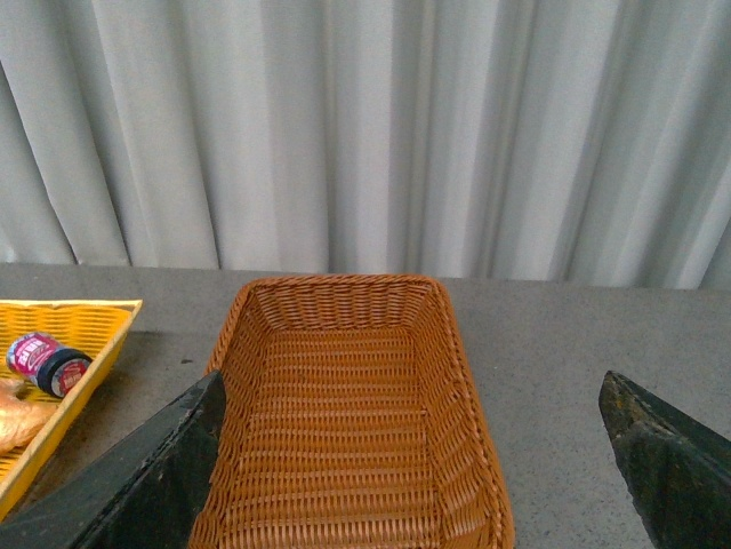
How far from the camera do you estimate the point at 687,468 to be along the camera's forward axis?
0.245 ft

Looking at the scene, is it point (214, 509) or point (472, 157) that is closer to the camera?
point (214, 509)

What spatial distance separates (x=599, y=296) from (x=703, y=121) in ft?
0.842

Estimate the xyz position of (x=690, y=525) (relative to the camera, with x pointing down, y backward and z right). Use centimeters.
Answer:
(4.1, -7.5, 5.4)

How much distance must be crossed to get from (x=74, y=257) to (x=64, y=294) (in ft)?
0.313

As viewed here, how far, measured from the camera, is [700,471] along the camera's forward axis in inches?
2.83

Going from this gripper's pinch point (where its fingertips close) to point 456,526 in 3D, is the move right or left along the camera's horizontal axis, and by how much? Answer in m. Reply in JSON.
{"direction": "right", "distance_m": 0.058}

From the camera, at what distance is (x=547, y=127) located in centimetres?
59.2

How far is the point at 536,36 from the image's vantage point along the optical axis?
55.7cm

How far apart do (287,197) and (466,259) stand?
0.280 metres

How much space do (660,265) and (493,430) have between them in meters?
0.445

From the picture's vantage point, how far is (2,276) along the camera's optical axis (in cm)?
68.7

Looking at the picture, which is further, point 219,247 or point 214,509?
point 219,247

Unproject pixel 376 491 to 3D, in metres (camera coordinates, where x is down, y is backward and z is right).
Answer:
(0.171, -0.368, 0.008)

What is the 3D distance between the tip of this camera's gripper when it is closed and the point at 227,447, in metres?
0.335

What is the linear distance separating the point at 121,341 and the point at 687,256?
74.8 cm

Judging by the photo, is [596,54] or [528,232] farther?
[528,232]

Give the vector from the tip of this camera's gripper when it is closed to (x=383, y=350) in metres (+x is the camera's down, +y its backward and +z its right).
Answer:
(0.058, -0.421, 0.012)

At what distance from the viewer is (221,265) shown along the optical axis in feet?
2.370

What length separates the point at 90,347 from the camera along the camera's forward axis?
511mm

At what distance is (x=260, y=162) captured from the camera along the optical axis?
615 millimetres

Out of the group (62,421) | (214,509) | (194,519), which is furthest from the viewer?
(62,421)

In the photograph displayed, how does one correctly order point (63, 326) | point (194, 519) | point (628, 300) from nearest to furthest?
1. point (194, 519)
2. point (63, 326)
3. point (628, 300)

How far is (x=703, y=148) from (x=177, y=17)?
68.7 centimetres

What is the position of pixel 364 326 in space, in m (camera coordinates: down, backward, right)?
(0.057, -0.561, -0.001)

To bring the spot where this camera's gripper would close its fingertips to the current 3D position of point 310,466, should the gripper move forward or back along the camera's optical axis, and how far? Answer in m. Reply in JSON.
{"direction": "forward", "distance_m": 0.287}

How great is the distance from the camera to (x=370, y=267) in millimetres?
710
